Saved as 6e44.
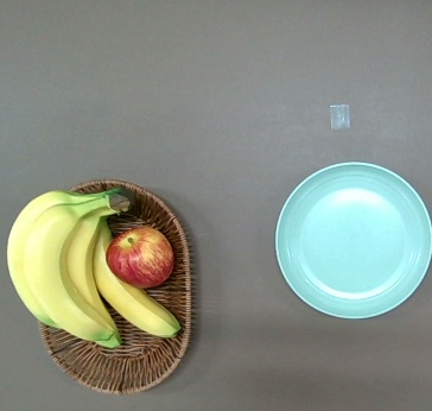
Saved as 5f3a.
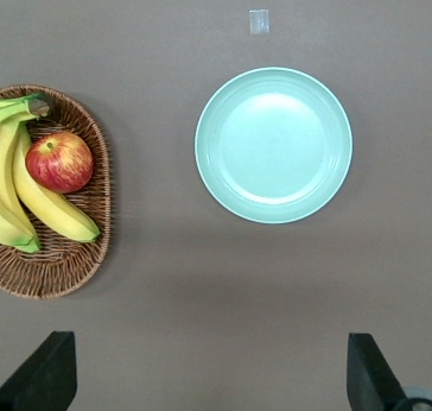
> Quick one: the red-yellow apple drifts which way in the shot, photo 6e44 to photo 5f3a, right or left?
Left
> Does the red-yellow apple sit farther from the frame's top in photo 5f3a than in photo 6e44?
No
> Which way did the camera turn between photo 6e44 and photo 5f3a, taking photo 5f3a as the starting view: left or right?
Left
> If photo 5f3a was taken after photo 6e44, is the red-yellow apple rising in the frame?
Yes
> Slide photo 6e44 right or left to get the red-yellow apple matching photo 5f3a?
Left
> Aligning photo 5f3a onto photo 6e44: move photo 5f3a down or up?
Down
